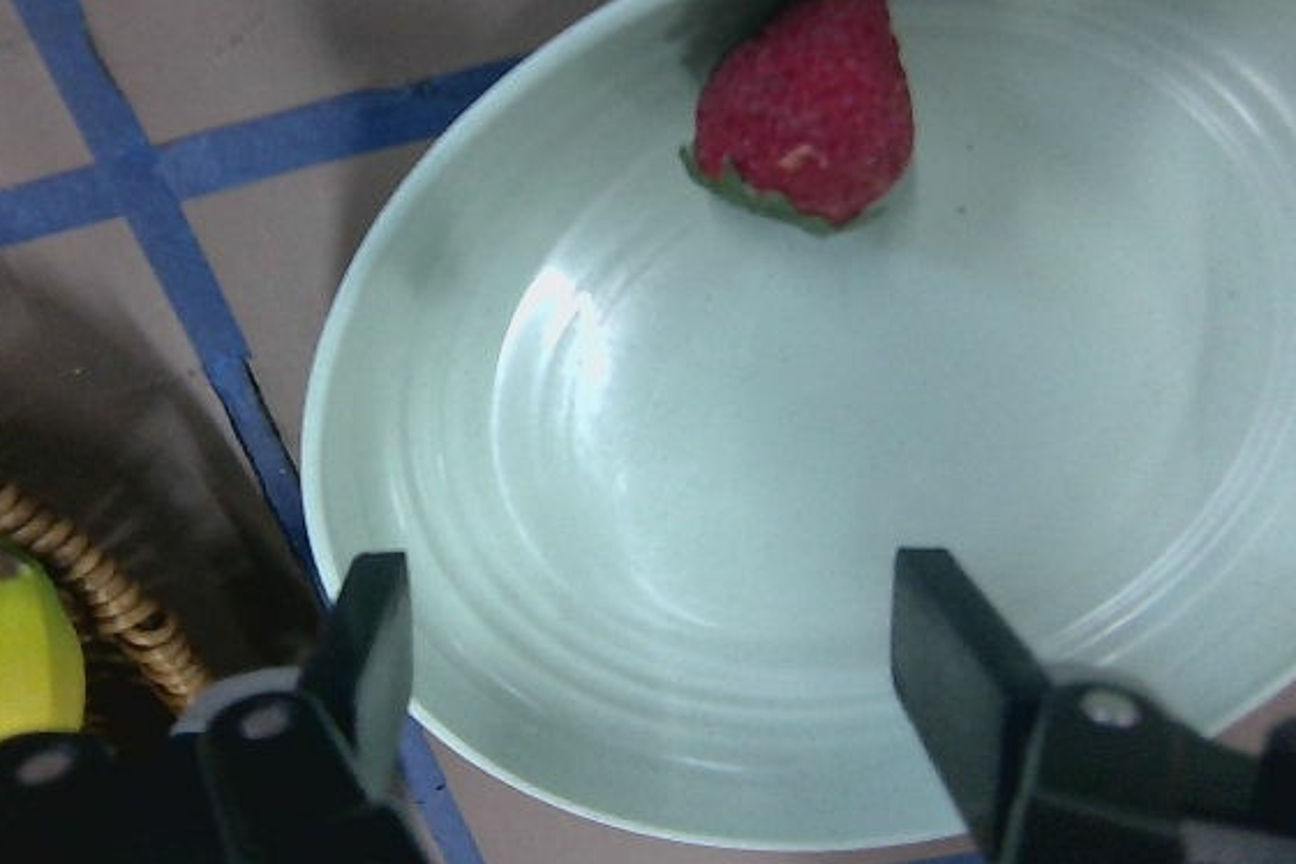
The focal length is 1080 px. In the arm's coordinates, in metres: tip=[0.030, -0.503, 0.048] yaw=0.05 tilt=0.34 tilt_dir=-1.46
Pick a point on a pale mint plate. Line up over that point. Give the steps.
Pale mint plate: pixel (652, 421)
Where the gripper would land: (636, 408)
Offset right in the image ≈ 0.004 m
Offset up in the image ≈ -0.003 m
Image right, in the arm's axes = (cos(yaw), sin(yaw)) = (cos(0.05), sin(0.05)) = (0.999, 0.050)
Image up, in the arm's axes = (-sin(yaw), cos(yaw)) = (-0.050, 0.999)
Move = offset right × image right + offset up × image up = 0.004 × (0.999, 0.050) + (-0.003) × (-0.050, 0.999) = (0.004, -0.003) m
Target = tip + move = (0.030, -0.503) + (0.004, -0.003) = (0.034, -0.506) m
Length of the move = √(0.004² + (-0.003)²) = 0.005 m
Already lined up (within 0.02 m)? 0.005 < 0.02, so yes
